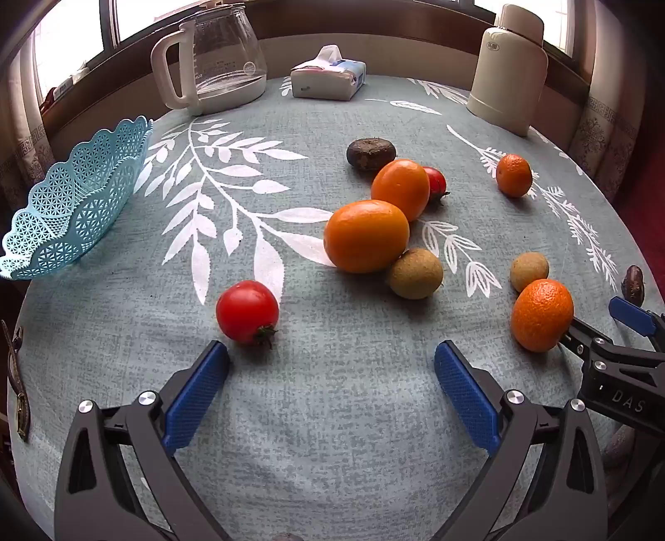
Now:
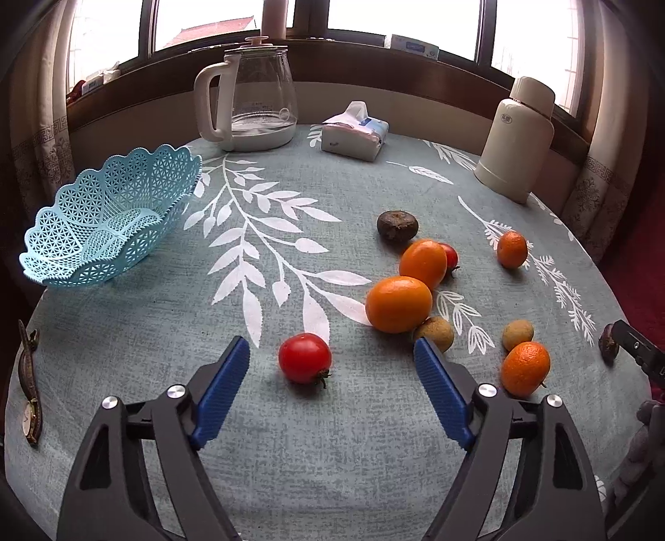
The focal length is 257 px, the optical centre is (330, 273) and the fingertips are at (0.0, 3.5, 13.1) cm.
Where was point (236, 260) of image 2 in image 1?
[190, 214]
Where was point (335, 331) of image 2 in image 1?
[290, 276]
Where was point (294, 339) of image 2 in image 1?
[233, 289]
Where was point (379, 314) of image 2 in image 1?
[341, 249]
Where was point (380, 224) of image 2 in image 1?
[350, 153]
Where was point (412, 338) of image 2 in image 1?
[388, 278]
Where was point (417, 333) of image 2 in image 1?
[392, 270]
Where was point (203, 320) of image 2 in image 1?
[152, 283]
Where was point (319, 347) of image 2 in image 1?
[261, 296]
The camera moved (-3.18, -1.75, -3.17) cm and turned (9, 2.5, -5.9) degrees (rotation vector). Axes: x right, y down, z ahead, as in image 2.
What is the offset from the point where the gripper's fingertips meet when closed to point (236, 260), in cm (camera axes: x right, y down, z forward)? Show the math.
Match in image 1: (190, 214)
Lens distortion: too large to triangulate
Estimated depth ≈ 20.2 cm
Right of the camera ≈ -7.8 cm
Down from the camera ≈ -1.1 cm
Offset = (right, down, depth) - fingertips = (-7.8, -1.1, 20.2) - (0.0, 3.5, 13.1) = (-7.8, -4.6, 7.1) cm
Would the fingertips close on that exact spot? no
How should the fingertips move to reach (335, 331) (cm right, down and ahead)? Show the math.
Match in image 1: (290, 276)
Lens distortion: small
Without the rotation = (290, 276) rotated by (-9, -2.5, 5.9) degrees = (276, 312)
Parallax in x = 276 - 335 = -59 px
Pixels from centre = 276 - 330 = -54 px
Depth = (focal length × move right - pixels from centre × move ahead) / parallax = (257 × (-3.18) - (-54) × (-3.17)) / (-59) = (-817.26 - 171.18) / (-59) = -988.44 / (-59) = 16.8 cm
Right of the camera = (x - centre x) × depth / focal length = (335 - 330) × 16.8 / 257 = 0.3 cm
Down from the camera = (y - centre y) × depth / focal length = (331 - 273) × 16.8 / 257 = 3.8 cm
Offset = (right, down, depth) - fingertips = (0.3, 3.8, 16.8) - (0.0, 3.5, 13.1) = (0.3, 0.3, 3.7) cm
Would the fingertips close on that exact spot? no
